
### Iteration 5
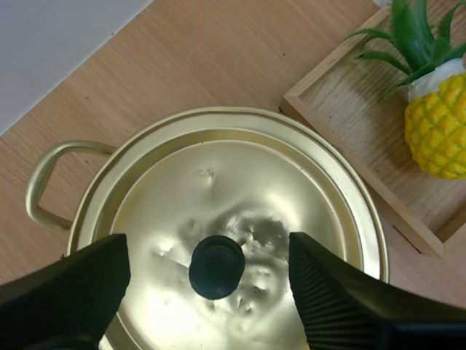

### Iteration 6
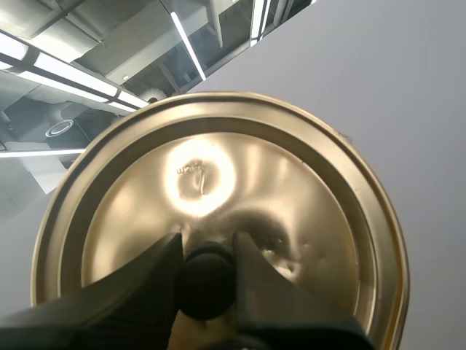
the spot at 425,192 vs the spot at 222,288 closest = spot at 222,288
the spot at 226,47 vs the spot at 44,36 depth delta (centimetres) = 111.5
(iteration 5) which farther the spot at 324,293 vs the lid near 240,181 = lid near 240,181
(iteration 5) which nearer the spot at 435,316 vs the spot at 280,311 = spot at 435,316
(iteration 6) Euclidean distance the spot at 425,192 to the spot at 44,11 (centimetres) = 217.4
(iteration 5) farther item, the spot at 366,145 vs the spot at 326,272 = spot at 366,145
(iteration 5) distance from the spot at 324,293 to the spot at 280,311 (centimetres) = 7.8
